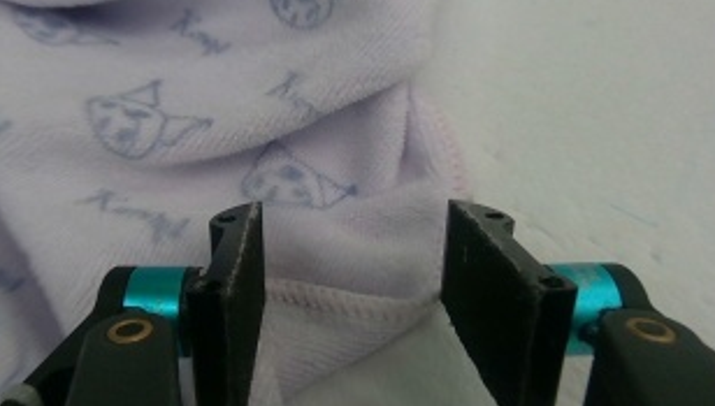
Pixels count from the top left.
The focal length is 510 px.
Between the surface at (56, 145) and the surface at (576, 163), the lens is nearest to the surface at (56, 145).
The depth at the surface at (405, 110) is 4.9 inches.
The range from the camera to the surface at (237, 284) is 2.9 inches.
Of the surface at (29, 344) and the surface at (574, 54), nearest the camera position is the surface at (29, 344).
From where the picture was taken, the surface at (73, 191) is about 4.2 inches away.
